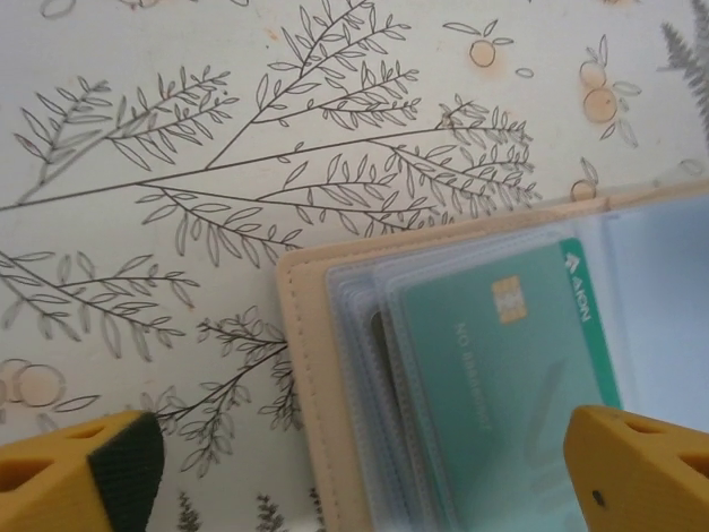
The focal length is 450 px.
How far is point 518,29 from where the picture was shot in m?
0.133

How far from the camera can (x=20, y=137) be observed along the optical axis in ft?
0.318

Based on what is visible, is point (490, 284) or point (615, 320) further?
point (615, 320)

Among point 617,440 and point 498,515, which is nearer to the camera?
point 617,440

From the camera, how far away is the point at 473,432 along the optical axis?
0.361 ft

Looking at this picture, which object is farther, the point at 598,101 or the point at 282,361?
the point at 598,101

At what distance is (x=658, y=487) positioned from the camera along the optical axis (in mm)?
66

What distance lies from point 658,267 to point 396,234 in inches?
3.55

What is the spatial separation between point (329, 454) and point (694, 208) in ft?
0.464

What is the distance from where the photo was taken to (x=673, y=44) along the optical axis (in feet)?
0.492

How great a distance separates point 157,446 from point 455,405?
0.068 meters

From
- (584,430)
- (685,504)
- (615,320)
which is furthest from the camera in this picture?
(615,320)

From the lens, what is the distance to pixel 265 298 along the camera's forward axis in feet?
0.359

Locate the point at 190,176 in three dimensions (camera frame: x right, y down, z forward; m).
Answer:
(-0.039, -0.022, 0.106)

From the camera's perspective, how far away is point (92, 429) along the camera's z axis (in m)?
0.082

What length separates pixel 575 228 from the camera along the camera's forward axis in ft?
0.421

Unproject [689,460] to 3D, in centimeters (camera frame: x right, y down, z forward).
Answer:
(5.2, 3.0, 6.9)

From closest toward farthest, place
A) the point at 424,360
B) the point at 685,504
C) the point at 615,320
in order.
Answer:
the point at 685,504
the point at 424,360
the point at 615,320

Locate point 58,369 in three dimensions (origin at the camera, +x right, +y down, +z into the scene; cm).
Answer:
(-6.5, 2.3, 9.7)

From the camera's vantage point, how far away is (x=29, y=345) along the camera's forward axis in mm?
95

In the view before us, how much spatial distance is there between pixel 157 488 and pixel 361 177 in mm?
86
